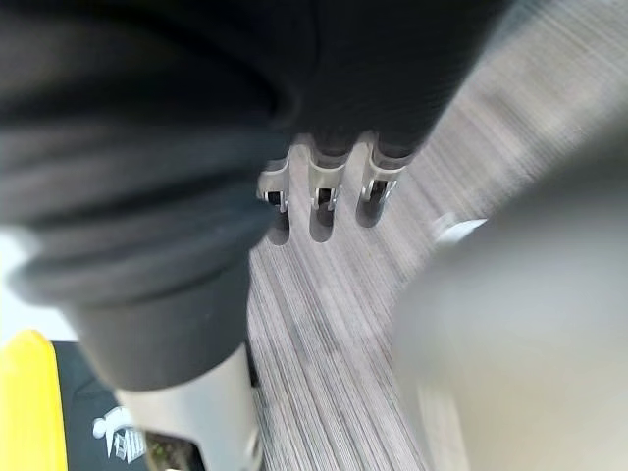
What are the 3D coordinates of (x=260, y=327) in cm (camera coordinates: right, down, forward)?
(-10.7, 19.2, 71.3)

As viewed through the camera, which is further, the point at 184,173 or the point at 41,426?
the point at 41,426

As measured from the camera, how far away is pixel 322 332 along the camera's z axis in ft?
2.086

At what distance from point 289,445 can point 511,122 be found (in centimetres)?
76.8

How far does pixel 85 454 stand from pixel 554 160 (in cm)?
82.0

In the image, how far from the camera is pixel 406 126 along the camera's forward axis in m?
0.070

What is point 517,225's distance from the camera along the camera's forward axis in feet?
0.588

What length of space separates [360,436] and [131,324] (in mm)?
611

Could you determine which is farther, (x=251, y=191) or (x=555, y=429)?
(x=555, y=429)

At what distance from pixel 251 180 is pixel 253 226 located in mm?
12

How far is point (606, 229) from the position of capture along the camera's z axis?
0.184 m

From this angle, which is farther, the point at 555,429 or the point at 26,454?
the point at 26,454

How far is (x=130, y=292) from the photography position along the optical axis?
62mm

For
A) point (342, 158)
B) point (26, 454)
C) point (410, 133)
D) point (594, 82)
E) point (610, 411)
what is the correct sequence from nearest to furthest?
point (410, 133) < point (342, 158) < point (610, 411) < point (26, 454) < point (594, 82)

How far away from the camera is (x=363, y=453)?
0.548 m

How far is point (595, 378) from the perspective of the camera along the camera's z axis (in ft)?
0.531

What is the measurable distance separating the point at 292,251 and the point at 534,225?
22.54 inches

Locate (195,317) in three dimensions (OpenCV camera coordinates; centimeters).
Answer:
(-2.6, 1.7, 7.1)

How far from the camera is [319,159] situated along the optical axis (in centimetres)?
12.6

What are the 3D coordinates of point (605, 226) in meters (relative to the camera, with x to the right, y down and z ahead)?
(0.191, -0.014, 0.186)

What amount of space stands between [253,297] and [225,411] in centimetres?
67.5

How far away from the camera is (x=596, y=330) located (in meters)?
0.166

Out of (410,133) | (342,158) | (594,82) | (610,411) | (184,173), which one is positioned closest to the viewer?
(184,173)
